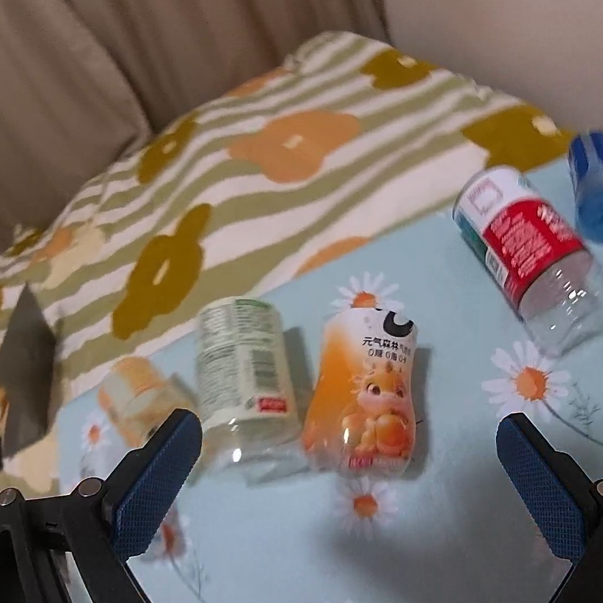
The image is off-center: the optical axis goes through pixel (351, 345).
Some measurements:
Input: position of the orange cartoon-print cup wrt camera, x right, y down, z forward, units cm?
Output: (0.3, 5.5, 16.1)
